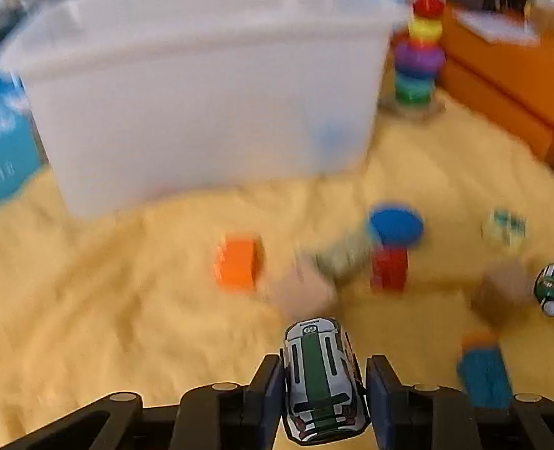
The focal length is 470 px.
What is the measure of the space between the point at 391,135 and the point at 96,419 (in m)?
0.377

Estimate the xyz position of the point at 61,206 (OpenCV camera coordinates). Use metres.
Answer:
(-0.170, -0.017, 0.341)

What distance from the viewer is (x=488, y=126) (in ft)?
1.402

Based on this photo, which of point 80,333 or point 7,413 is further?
point 80,333

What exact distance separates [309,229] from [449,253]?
97mm

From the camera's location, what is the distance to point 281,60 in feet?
0.946

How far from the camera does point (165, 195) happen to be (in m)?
0.337

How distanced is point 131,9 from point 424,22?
0.898 feet

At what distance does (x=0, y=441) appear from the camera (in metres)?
0.192

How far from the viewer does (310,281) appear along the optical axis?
9.53 inches

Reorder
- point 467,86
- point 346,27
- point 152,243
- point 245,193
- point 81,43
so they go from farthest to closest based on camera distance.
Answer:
point 467,86 > point 245,193 > point 152,243 > point 346,27 > point 81,43

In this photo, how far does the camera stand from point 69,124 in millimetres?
279

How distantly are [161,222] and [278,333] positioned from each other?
4.80 inches

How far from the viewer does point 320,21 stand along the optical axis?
26.7cm

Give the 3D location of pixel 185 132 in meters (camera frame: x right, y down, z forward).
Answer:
(-0.062, -0.063, 0.308)

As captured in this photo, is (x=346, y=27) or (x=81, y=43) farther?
(x=346, y=27)

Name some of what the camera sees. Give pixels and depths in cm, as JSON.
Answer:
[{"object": "white plastic bin", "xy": [201, 81], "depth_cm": 28.5}, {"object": "yellow blanket", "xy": [14, 318], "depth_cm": 24.9}]

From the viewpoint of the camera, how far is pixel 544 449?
6.5cm
